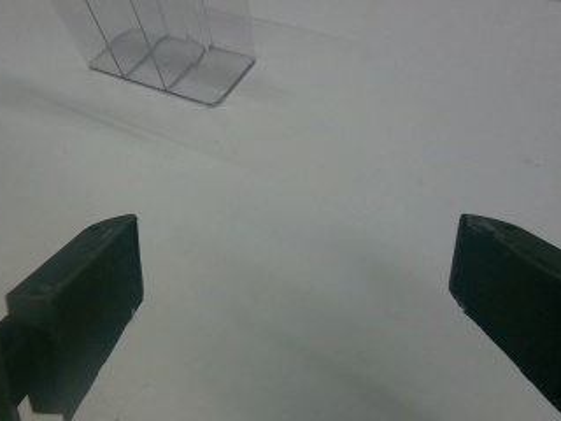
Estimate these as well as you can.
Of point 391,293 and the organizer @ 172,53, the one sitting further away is the organizer @ 172,53.
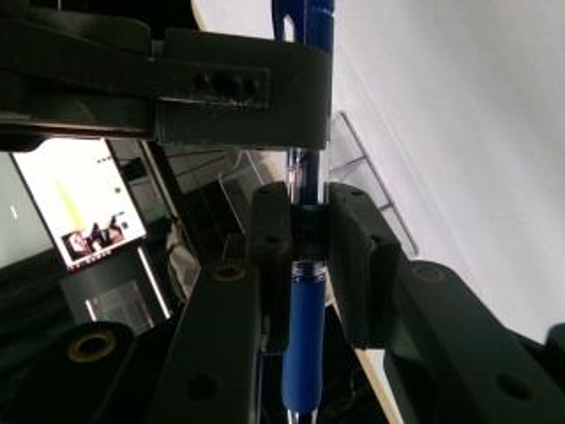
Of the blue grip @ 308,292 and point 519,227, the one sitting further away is point 519,227.
